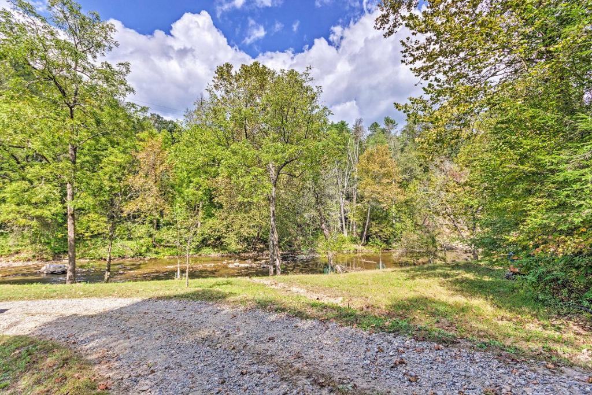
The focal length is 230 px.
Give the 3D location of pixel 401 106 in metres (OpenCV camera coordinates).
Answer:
(4.08, -3.51, 9.03)

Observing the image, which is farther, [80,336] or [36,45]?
[36,45]

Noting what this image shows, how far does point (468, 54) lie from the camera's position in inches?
297

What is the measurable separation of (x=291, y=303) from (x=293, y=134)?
38.1 ft

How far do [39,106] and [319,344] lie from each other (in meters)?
19.7

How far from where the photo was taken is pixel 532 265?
726 centimetres

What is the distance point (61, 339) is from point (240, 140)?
14.6m

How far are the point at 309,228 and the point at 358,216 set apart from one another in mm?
11061

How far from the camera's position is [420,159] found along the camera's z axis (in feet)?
36.3

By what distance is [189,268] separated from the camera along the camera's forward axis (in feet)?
73.7

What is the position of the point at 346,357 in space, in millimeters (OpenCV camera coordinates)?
(1168, 3684, 5398)

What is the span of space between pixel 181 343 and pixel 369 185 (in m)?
28.7

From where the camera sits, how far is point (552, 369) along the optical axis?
4582 mm

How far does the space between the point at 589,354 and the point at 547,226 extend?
2.88 meters

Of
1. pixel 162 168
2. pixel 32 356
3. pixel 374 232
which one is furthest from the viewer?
pixel 374 232

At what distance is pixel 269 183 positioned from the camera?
53.2 ft

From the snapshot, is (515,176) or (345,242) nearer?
(515,176)

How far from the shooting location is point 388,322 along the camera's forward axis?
721 cm

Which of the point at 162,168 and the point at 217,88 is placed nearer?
the point at 217,88

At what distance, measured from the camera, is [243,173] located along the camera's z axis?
1636 cm

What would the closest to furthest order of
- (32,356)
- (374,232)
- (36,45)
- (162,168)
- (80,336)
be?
1. (32,356)
2. (80,336)
3. (36,45)
4. (162,168)
5. (374,232)

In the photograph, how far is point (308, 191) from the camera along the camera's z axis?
24.2 meters

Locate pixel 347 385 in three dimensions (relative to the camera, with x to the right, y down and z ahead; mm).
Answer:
(968, 3516, 4375)
